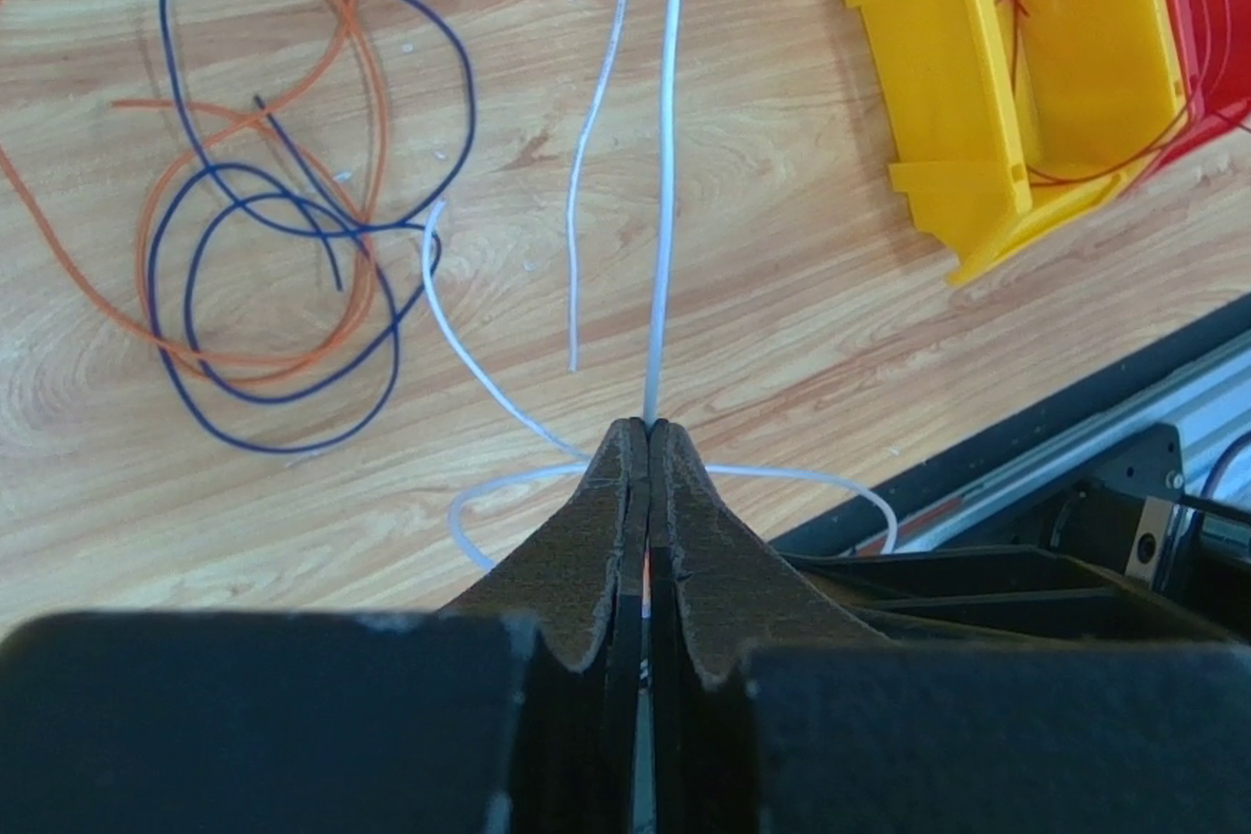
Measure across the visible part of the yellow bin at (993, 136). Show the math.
Actual span ≈ 13.0 cm
Opposite edges: (883, 89), (1168, 15)
Apparent span = √((1168 − 883)² + (89 − 15)²) = 294 px
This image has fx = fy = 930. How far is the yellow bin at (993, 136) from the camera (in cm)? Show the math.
Depth = focal length × actual span ÷ apparent span = 930 × 13.0 ÷ 294 = 41.1 cm
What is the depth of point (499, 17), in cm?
35.4
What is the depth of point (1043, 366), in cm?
52.3
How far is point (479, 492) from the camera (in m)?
0.373
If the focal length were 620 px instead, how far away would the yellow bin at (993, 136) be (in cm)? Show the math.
Depth = focal length × actual span ÷ apparent span = 620 × 13.0 ÷ 294 = 27.4 cm
